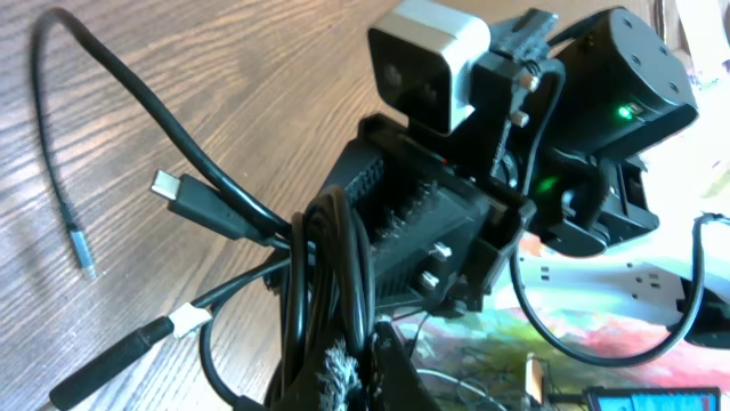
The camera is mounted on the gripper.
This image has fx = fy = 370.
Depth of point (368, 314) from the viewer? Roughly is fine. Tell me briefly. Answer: About 87 millimetres.
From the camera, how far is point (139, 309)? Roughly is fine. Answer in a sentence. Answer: Point (139, 309) sits about 281 millimetres away.
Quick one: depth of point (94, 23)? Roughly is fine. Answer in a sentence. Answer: It's about 282 millimetres away.
